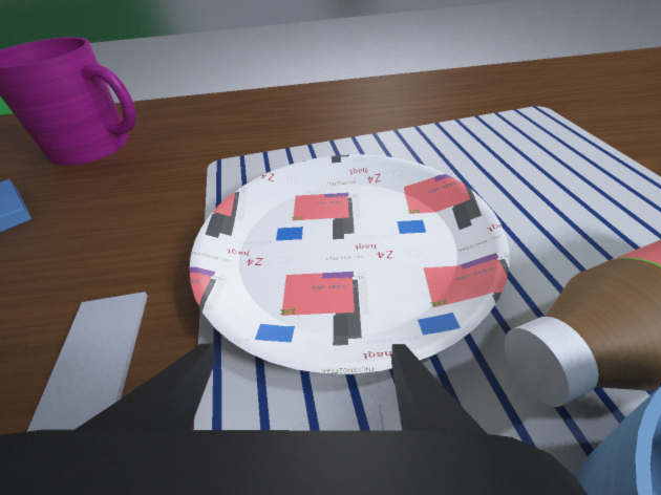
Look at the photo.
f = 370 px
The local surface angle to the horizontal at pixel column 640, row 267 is 20 degrees.
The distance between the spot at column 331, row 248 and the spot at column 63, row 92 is 25.7 cm.
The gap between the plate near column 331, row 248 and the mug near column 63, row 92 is 14.2 cm.
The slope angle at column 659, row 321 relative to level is 36 degrees.
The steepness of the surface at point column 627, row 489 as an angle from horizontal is 90 degrees.
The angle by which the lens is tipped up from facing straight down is 47 degrees.
